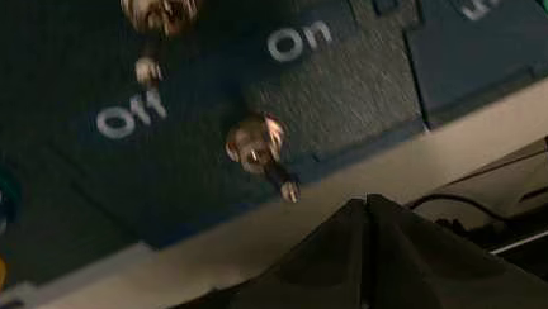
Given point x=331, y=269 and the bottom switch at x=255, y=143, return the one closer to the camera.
Point x=331, y=269
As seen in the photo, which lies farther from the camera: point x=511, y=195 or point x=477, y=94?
Point x=511, y=195
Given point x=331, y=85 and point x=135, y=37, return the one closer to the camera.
Point x=135, y=37
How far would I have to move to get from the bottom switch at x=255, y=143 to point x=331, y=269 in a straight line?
Roughly 2.7 inches
